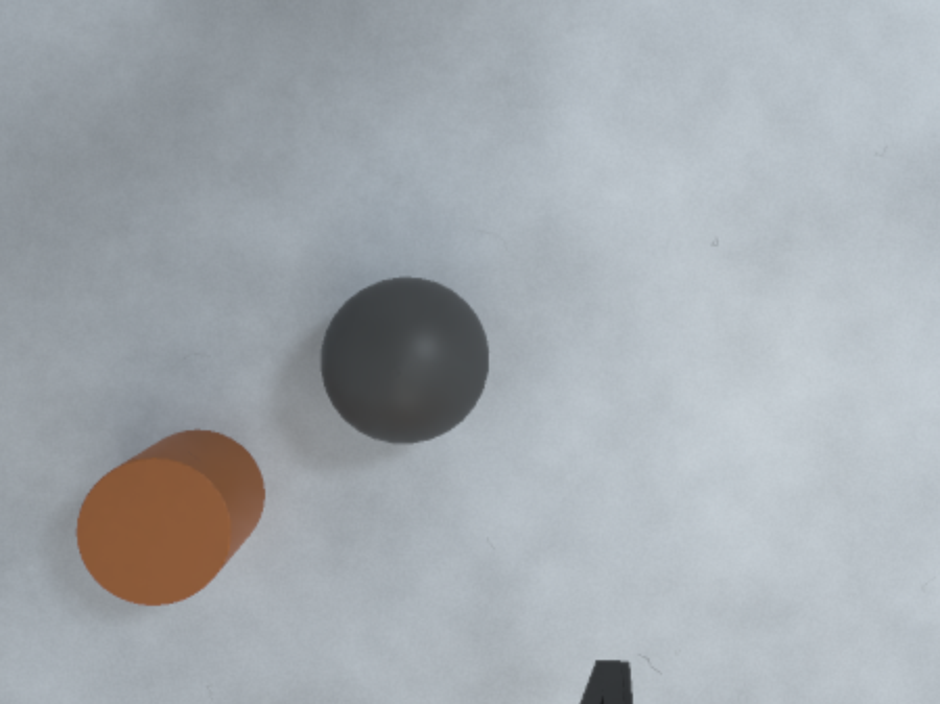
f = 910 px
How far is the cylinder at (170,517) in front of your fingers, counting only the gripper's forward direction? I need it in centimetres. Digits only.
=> 7.1
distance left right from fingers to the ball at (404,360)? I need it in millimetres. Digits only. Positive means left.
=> 76
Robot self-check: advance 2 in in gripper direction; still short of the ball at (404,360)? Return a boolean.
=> true
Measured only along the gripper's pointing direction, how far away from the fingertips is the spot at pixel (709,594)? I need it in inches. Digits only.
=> 4.5
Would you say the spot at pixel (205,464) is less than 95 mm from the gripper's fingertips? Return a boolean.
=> false
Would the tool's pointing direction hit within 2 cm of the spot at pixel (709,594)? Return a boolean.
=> false
